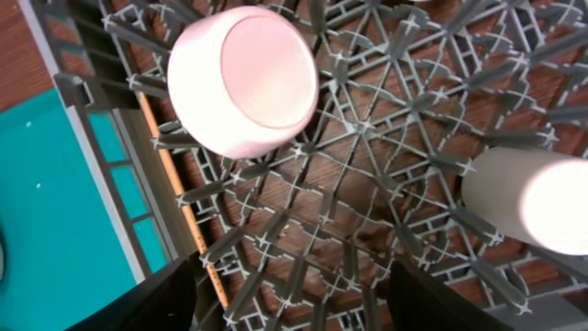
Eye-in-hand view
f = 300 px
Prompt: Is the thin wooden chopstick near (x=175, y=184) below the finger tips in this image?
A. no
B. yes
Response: A.

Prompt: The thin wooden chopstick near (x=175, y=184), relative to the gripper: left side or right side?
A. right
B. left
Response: B.

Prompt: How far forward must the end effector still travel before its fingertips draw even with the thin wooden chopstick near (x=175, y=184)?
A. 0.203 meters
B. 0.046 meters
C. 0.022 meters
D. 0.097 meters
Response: A.

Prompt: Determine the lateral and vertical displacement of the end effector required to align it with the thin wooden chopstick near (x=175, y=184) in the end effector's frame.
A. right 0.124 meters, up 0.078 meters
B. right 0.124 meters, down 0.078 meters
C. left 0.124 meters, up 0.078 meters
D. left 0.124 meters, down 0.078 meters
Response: D.

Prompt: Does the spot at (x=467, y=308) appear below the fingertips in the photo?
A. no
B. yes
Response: B.

